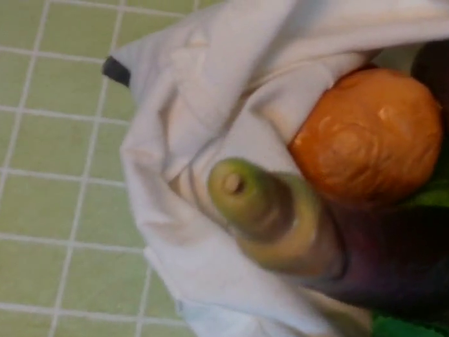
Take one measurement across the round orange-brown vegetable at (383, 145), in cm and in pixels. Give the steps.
Actual size ~ 5.8 cm
Endpoints: (317, 102), (429, 176)
Size in the image = sqrt((429 - 317)**2 + (176 - 102)**2) = 134 px
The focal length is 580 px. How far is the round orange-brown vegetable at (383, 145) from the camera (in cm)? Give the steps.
Depth = focal length * actual size / size in the image = 580 * 5.8 / 134 = 25.1 cm
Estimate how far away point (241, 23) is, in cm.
23.2
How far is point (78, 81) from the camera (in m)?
0.397
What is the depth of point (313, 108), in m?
0.248
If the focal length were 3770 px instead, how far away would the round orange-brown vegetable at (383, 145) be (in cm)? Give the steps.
Depth = focal length * actual size / size in the image = 3770 * 5.8 / 134 = 163.2 cm
